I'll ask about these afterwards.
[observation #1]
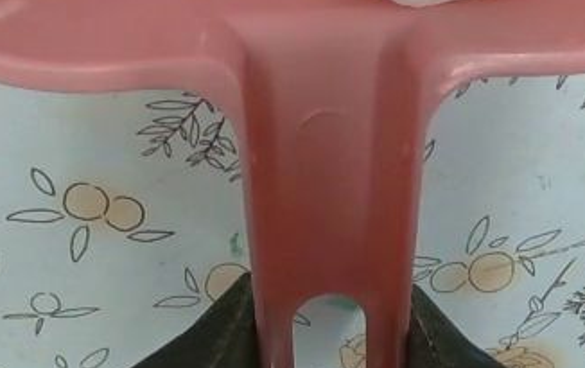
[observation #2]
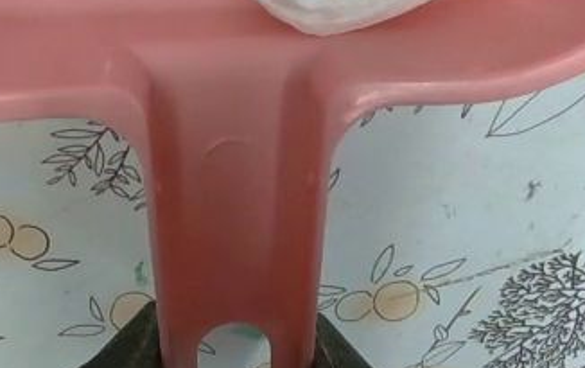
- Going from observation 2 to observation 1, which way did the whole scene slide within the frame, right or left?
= right
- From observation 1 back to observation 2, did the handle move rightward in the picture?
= no
